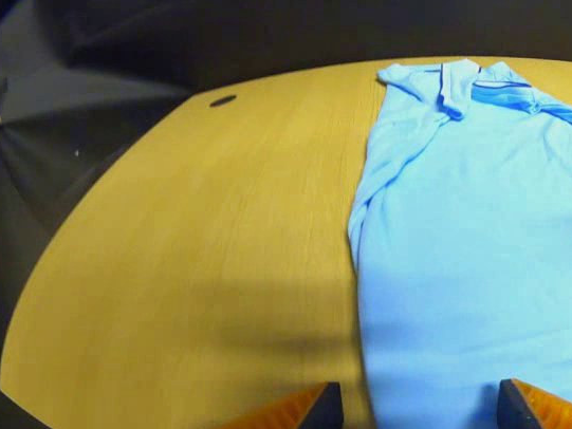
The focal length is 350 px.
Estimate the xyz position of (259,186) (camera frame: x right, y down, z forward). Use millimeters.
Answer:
(-25, -28, 306)

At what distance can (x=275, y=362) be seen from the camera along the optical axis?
161 millimetres

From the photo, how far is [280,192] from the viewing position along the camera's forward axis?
28.8 cm

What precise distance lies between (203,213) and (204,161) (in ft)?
0.399

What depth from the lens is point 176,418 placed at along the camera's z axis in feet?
0.499

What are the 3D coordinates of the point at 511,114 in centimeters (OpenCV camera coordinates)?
(23.2, -13.4, 29.5)

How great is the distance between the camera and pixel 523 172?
214 mm

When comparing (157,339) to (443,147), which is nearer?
(157,339)

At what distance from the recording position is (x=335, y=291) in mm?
187

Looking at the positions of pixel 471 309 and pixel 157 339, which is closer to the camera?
pixel 471 309

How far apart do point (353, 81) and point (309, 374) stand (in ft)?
1.665

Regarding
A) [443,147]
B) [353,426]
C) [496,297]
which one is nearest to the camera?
[353,426]

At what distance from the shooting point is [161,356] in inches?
7.48

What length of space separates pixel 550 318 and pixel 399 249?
10.0 centimetres

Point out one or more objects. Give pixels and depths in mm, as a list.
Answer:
- wooden table [170,258]: 264 mm
- light blue polo shirt [519,258]: 158 mm

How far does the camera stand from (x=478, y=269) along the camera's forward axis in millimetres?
162

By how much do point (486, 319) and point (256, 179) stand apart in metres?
0.242

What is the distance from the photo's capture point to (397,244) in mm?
197
